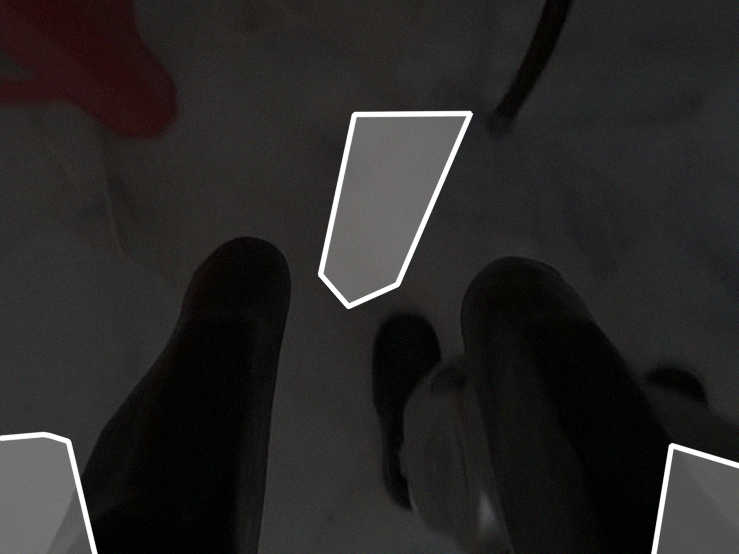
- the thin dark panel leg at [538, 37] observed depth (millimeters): 527
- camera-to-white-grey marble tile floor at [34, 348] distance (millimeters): 605
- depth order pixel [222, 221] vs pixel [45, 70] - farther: pixel [222, 221]
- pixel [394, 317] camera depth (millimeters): 626
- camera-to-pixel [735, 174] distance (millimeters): 669
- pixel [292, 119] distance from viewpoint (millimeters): 630
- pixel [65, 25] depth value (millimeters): 403
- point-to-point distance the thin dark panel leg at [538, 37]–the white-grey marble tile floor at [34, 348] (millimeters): 579
